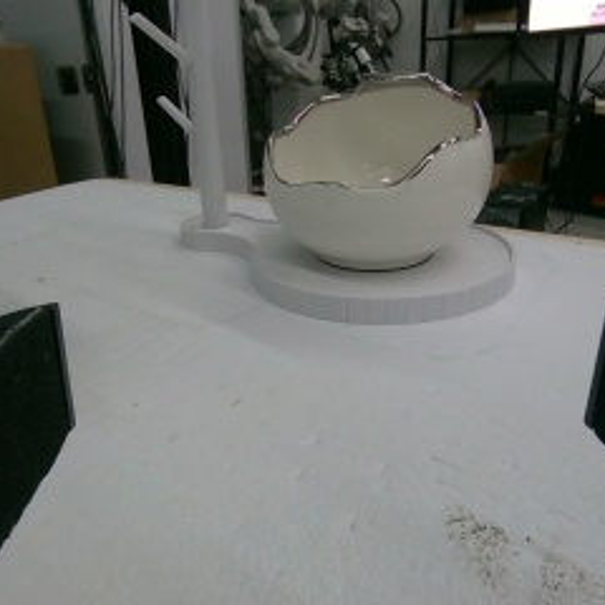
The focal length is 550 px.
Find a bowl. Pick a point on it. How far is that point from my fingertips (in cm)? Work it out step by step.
Where the fingertips would meet: at (312, 334), depth ≈ 11.2 cm
Bowl: at (379, 157), depth ≈ 35.7 cm
Forward = object depth − fingertip depth = 35.7 − 11.2 = 24.5 cm
Right of the fingertips ≈ 6.3 cm
Down from the fingertips ≈ -10.1 cm
Straight-line distance = √(forward² + right² + down²) = √(24.5² + 6.3² + (-10.1)²) = 27.2 cm
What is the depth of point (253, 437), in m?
0.208
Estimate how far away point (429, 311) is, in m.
0.285
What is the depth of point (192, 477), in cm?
19.0
